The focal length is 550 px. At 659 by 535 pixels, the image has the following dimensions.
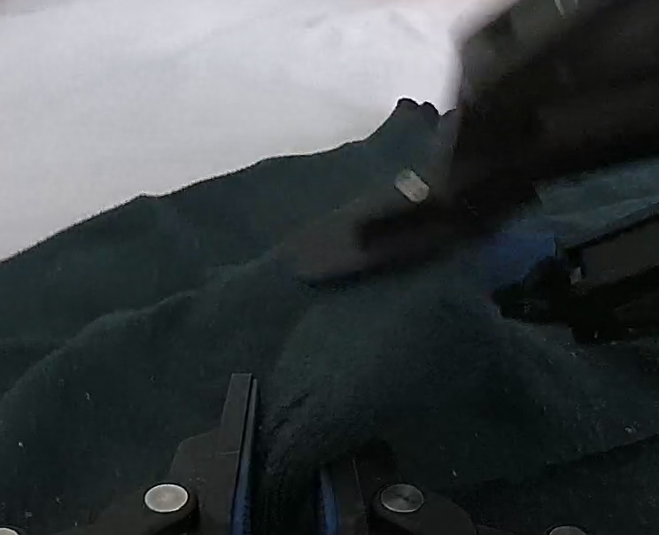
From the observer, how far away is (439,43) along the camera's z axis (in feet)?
1.557

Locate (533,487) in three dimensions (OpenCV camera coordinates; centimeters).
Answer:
(6.2, 6.6, 14.8)

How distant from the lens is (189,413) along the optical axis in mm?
144

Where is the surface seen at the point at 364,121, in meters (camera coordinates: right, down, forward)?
(0.023, -0.094, 0.347)

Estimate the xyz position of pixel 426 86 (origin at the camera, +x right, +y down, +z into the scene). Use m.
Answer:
(0.075, -0.136, 0.397)

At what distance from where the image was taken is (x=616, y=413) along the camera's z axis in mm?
162

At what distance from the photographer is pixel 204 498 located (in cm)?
7.9

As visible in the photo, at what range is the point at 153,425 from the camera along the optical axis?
0.143 meters

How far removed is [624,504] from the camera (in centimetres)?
14.4

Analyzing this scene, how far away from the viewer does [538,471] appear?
15.0cm

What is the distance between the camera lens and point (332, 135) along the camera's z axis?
33.3cm

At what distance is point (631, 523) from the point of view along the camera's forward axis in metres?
0.139
